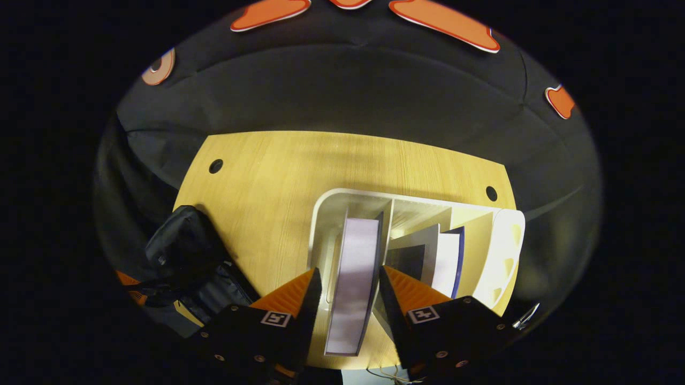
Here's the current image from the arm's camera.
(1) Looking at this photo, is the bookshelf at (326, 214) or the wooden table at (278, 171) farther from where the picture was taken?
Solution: wooden table
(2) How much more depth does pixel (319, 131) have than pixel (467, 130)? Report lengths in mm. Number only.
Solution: 163
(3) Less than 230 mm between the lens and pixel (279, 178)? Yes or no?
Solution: No
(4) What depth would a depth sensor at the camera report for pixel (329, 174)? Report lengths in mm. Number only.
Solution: 393
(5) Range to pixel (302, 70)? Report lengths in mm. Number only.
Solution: 200
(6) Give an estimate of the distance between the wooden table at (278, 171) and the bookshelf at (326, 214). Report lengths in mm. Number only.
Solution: 247
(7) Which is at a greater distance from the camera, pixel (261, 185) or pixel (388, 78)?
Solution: pixel (261, 185)
